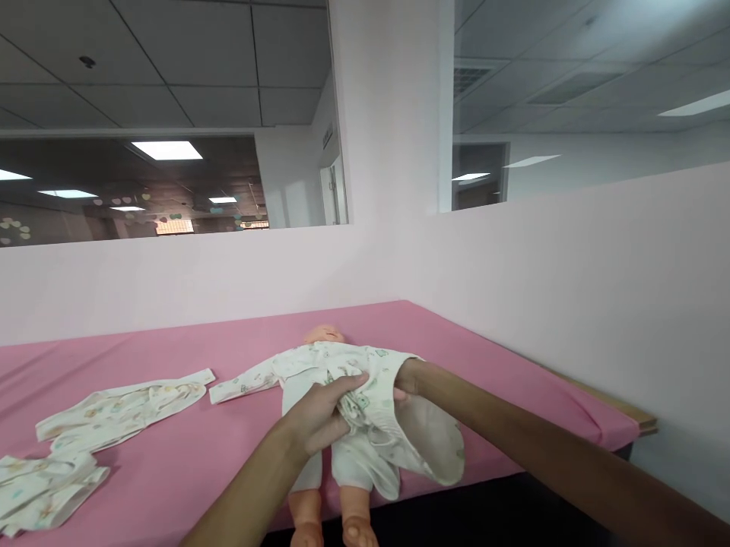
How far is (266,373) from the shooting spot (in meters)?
0.525

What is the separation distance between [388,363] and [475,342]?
50.6 cm

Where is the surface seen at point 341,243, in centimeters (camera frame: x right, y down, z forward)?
(-10.9, -16.9, 103.0)

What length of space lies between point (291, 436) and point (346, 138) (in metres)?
1.146

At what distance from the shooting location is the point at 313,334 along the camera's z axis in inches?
24.45

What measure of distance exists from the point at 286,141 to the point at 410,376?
7.917 feet

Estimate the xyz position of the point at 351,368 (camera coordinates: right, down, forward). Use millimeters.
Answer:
(-19, 157, 305)

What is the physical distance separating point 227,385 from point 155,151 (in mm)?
3026

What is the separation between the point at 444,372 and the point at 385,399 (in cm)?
10.0

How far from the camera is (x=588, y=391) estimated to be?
0.605 meters

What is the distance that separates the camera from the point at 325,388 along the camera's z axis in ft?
0.894

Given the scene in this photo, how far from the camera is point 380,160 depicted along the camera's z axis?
3.039 feet

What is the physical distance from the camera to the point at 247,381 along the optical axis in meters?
0.503

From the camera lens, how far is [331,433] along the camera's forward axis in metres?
0.275

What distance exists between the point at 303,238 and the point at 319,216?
132.8 centimetres

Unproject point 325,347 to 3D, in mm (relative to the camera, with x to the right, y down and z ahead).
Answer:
(-95, 225, 551)

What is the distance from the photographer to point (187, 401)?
1.530ft

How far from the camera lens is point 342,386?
271mm
